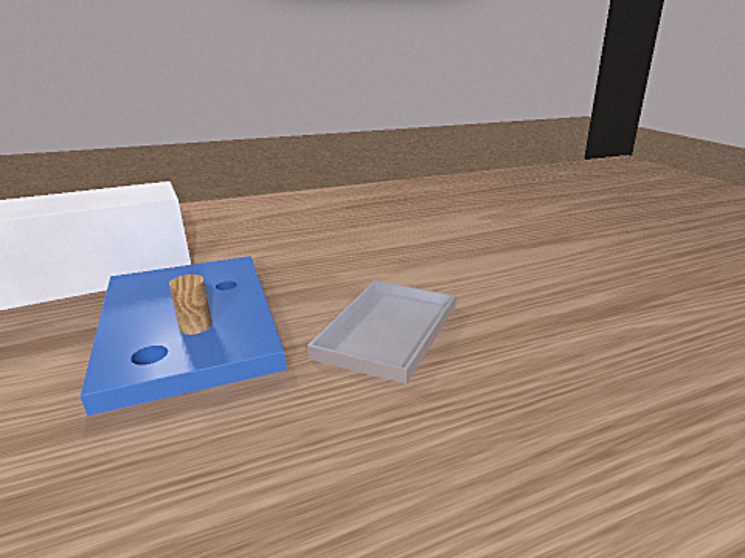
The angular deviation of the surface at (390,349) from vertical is 90°.
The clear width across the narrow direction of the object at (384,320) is 0.062 m.
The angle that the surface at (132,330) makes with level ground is 0°.
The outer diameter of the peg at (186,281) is 0.020 m.
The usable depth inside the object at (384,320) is 0.008 m.
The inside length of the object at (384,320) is 0.093 m.
